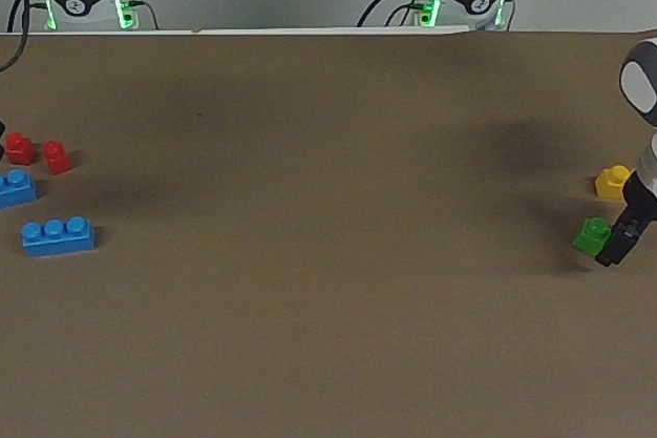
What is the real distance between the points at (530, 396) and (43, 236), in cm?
71.1
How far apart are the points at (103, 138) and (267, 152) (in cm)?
28.0
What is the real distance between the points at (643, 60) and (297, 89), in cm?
56.4
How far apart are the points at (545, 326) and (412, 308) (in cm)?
18.5
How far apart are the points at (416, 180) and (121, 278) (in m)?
0.488
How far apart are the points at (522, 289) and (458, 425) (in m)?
0.226
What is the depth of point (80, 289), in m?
0.934
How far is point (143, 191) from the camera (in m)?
1.031
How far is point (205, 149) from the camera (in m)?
1.081
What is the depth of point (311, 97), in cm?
115.1
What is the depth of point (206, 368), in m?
0.871
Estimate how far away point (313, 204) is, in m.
1.023
